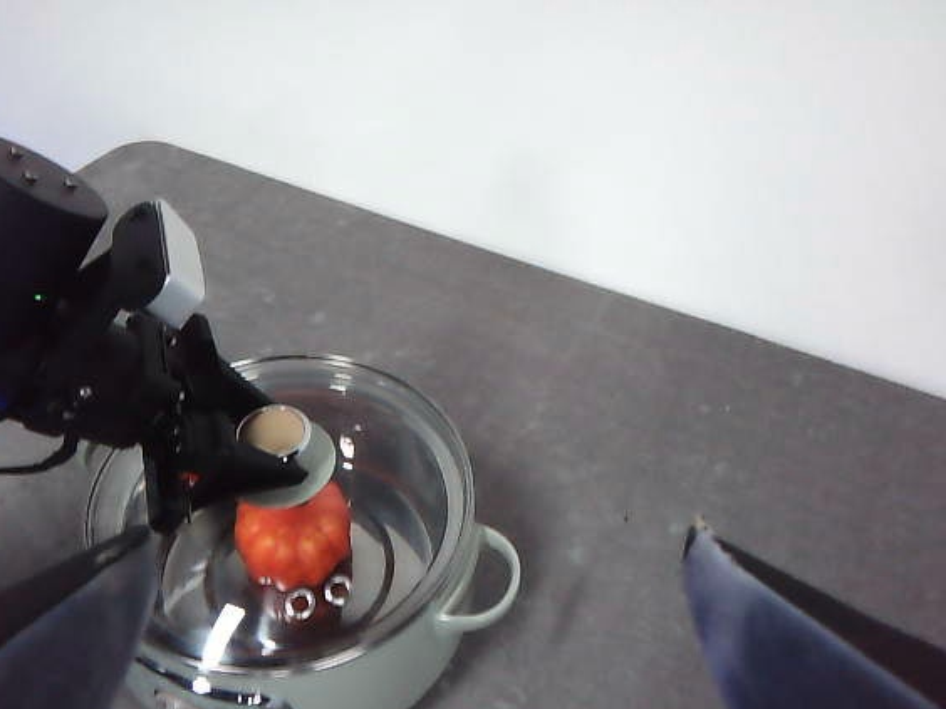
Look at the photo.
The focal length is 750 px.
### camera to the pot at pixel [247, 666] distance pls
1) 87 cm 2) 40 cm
2)

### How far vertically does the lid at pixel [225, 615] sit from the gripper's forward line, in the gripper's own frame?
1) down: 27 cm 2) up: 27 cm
1)

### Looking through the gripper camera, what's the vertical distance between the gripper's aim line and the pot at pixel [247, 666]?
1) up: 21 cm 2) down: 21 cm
2)

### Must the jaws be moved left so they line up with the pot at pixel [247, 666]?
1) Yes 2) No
1)

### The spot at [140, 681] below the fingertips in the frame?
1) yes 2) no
1)

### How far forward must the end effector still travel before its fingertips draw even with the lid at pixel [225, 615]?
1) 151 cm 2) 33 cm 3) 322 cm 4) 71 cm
2)

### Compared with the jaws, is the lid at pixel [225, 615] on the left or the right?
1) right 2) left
2)

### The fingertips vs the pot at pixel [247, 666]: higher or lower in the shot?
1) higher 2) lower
1)

